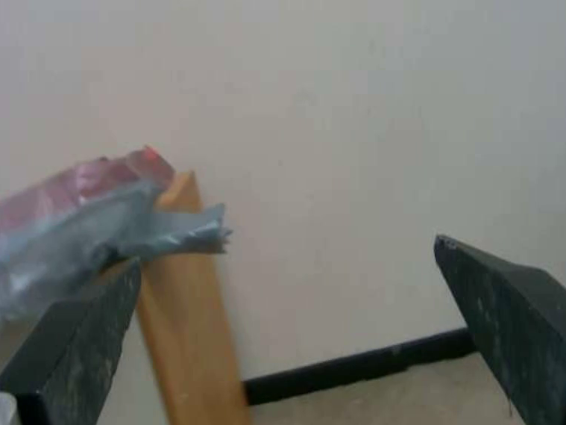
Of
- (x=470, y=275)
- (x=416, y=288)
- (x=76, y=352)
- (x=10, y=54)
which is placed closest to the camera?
(x=76, y=352)

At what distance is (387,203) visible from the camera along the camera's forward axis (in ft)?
2.52

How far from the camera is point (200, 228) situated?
0.38m

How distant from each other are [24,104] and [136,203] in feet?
1.62

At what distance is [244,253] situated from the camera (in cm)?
77.1

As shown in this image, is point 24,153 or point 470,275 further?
point 24,153

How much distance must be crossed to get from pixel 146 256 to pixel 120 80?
0.40 meters

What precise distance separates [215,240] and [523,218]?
713 mm

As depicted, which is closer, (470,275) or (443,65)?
(470,275)

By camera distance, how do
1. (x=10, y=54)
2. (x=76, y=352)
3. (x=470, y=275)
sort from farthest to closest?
1. (x=10, y=54)
2. (x=470, y=275)
3. (x=76, y=352)

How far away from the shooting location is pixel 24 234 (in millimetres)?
287

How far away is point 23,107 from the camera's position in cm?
66.9

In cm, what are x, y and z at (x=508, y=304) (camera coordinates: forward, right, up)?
(9.4, 5.6, -1.7)

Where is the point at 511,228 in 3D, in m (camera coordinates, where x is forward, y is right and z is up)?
(0.802, 0.489, -0.026)

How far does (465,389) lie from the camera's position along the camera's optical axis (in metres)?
0.79

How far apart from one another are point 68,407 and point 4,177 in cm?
81.0

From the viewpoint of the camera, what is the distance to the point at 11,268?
0.29 m

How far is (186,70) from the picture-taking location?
67.4 centimetres

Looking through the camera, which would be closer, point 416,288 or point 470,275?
point 470,275

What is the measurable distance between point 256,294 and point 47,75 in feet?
1.72

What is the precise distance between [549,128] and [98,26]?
0.89 metres

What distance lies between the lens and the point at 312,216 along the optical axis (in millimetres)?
762

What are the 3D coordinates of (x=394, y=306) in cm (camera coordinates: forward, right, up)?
(82.9, 24.9, -15.8)
